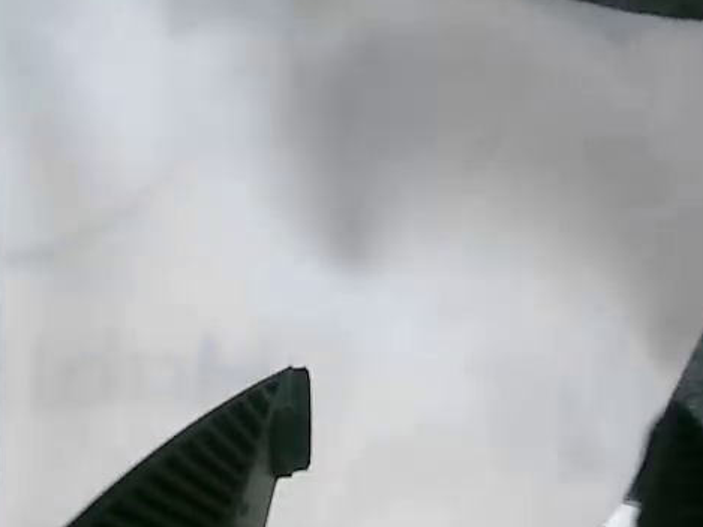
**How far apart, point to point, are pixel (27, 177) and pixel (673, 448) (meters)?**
About 0.148 meters.

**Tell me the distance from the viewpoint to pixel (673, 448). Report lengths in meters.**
About 0.102 meters.

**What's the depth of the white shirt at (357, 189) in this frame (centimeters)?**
About 15.7 centimeters.

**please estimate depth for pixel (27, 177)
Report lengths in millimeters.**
About 163 millimeters.

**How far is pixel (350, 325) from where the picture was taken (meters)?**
About 0.168 meters.

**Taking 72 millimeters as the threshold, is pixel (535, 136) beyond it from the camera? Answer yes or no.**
Yes.

